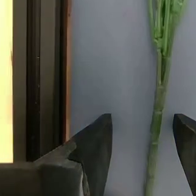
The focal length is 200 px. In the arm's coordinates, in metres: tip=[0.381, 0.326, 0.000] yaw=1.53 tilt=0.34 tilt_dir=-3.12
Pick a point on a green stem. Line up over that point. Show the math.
Green stem: at (158, 115)
Where the gripper would land: (142, 123)
Offset right in the image: about 0.008 m
Offset up in the image: about 0.005 m
Image right, in the arm's axes = (cos(yaw), sin(yaw)) = (cos(1.53), sin(1.53)) = (0.041, 0.999)
Image up, in the arm's axes = (-sin(yaw), cos(yaw)) = (-0.999, 0.041)
Move = offset right * image right + offset up * image up = 0.008 * (0.041, 0.999) + 0.005 * (-0.999, 0.041) = (-0.005, 0.008) m
Goal = tip + move = (0.381, 0.326) + (-0.005, 0.008) = (0.376, 0.334) m
Distance to move = sqrt((-0.005)^2 + 0.008^2) = 0.009 m
Lined up already (within 0.02 m)? 0.009 < 0.02, so yes
